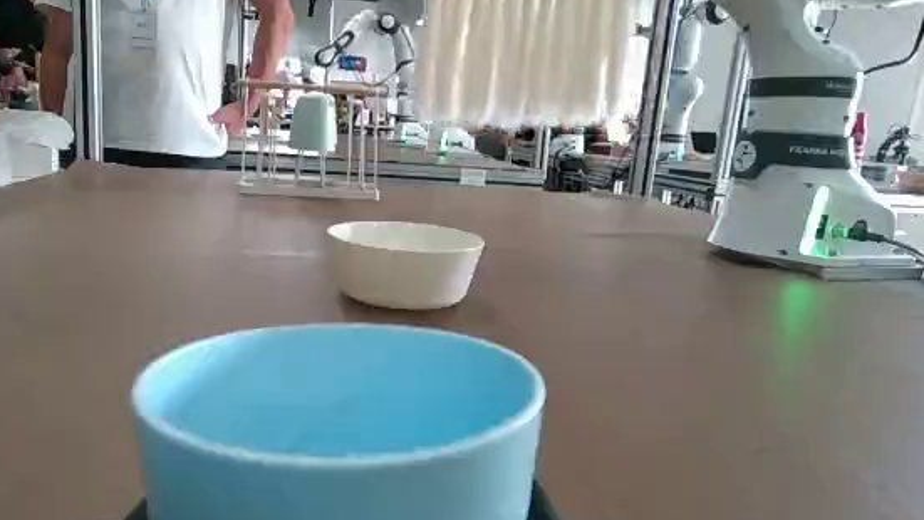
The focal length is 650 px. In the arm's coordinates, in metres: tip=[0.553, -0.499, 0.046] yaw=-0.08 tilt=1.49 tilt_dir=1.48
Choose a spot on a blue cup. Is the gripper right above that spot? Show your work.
Blue cup: pixel (337, 472)
Going straight down, the gripper lands at: (355, 475)
Error right in the picture ≈ 0.000 m
Error up in the picture ≈ -0.063 m
Picture right, in the arm's axes = (cos(yaw), sin(yaw)) = (cos(-0.08), sin(-0.08)) = (0.997, -0.080)
Picture up, in the arm's axes = (-sin(yaw), cos(yaw)) = (0.080, 0.997)
Move = error right · picture right + error up · picture up = 0.000 · (0.997, -0.080) + (-0.063) · (0.080, 0.997) = (-0.005, -0.063) m
Goal = tip + move = (0.553, -0.499) + (-0.005, -0.063) = (0.548, -0.562) m
Distance to move = √((-0.005)² + (-0.063)²) = 0.063 m
Lined up (within 0.02 m)? 0.063 ≥ 0.02, so no
